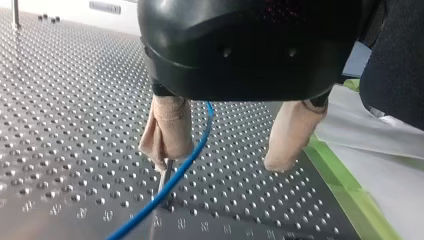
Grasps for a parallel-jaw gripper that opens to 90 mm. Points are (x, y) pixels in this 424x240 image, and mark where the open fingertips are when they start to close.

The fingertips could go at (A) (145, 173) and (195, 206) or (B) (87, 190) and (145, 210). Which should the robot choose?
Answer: A

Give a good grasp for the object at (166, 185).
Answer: [[148, 186], [180, 202]]

